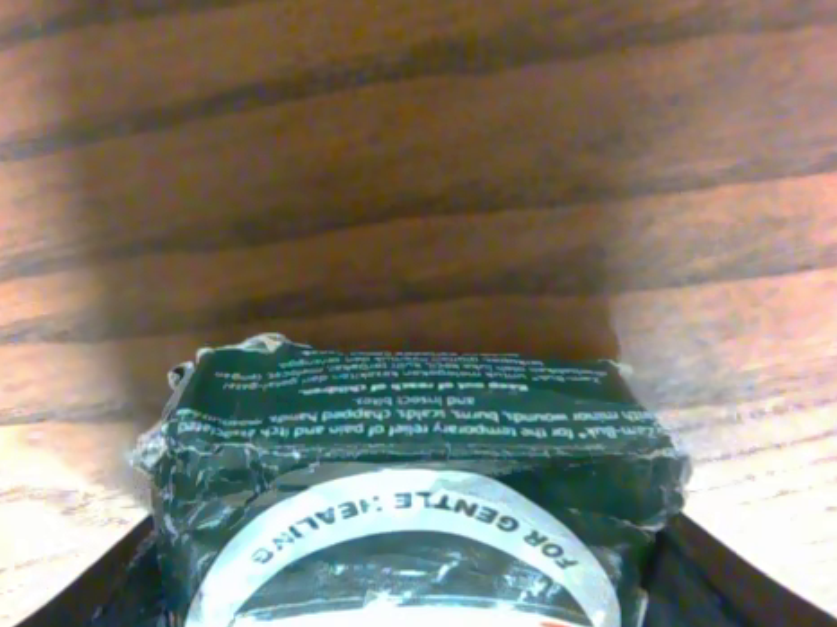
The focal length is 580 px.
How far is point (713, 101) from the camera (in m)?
0.075
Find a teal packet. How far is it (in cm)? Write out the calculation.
Location: (424, 496)
Edge pixels: (153, 490), (681, 490)
Size in pixels = 681 - 153 = 528 px
Physical size: about 6.2 cm
Depth = focal length * physical size / size in pixels = 580 * 6.2 / 528 = 6.8 cm
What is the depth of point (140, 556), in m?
0.071
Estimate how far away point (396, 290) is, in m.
0.085
